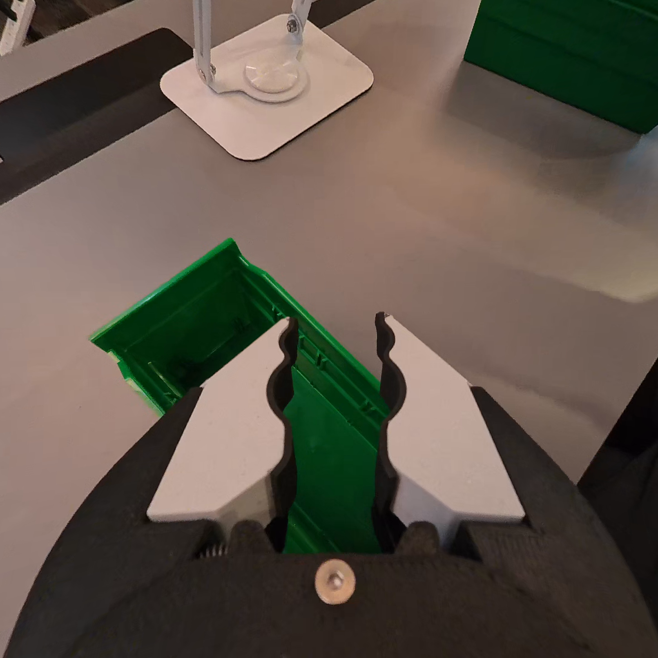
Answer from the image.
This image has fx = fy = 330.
Depth to the smaller bin located at 217,334, please. Give it in inches. -> 11.0
Is it the case that the point at 521,70 lies farther from the camera than the point at 308,201? (yes/no) -> yes
Tell me the distance between the camera and the point at 18,377. Give it in inches. -> 11.1
Of the point at 644,188 and the point at 72,404, which one is farther from the camera? -> point at 644,188
What depth would a depth sensor at the camera report for the point at 490,226 in inches? -> 14.8
